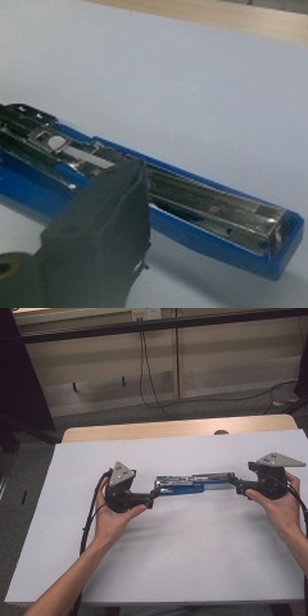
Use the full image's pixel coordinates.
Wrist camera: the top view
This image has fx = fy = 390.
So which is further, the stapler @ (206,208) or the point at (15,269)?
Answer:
the stapler @ (206,208)
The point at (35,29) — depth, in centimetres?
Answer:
40.8 cm
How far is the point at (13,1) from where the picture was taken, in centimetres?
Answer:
48.2 cm
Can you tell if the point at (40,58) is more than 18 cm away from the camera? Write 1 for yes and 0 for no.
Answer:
1
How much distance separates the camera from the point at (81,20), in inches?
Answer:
16.0 in
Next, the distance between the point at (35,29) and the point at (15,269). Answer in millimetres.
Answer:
375 mm
